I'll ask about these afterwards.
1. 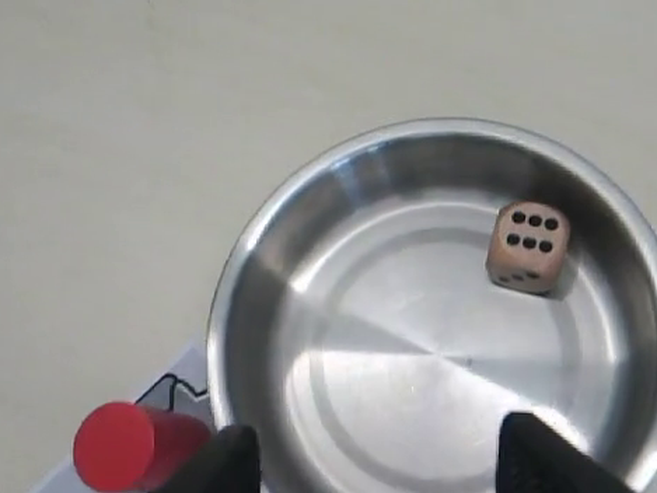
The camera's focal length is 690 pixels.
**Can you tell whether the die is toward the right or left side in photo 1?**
Right.

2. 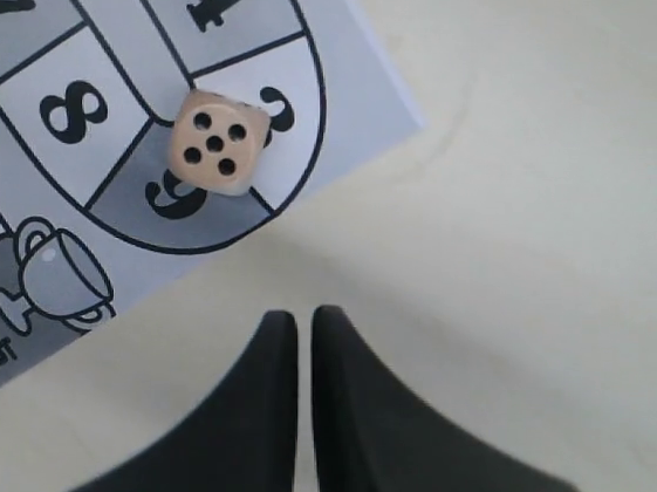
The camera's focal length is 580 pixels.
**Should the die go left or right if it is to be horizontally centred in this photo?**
Right.

